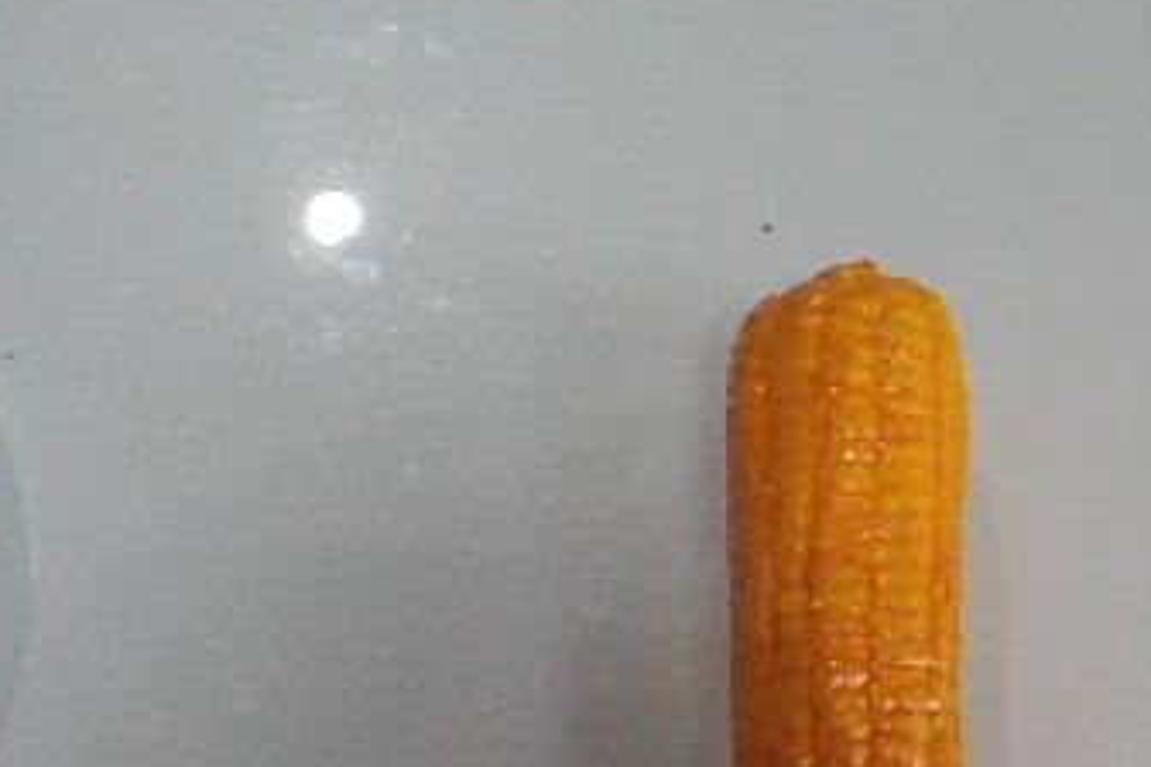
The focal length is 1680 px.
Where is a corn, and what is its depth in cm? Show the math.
Position in the image: (847, 374)
Endpoints: (734, 650), (957, 650)
Size in the image = 957 - 734 = 223 px
Real size ~ 3.8 cm
Distance from the camera = focal length * real size / size in the image = 1680 * 3.8 / 223 = 28.6 cm
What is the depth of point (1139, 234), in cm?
34.9
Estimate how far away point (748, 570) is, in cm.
29.8
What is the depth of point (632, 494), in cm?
34.0
